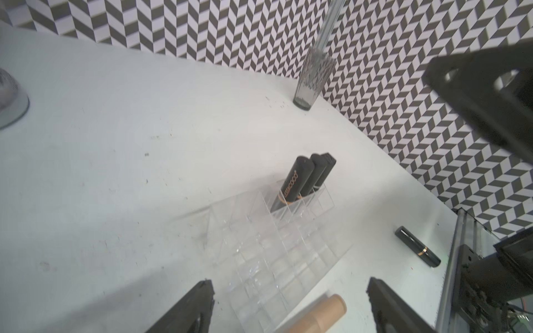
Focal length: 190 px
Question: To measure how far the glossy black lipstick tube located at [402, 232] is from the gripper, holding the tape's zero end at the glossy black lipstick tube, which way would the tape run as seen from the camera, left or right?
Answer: left

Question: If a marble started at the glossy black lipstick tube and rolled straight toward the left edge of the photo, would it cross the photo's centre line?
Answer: yes

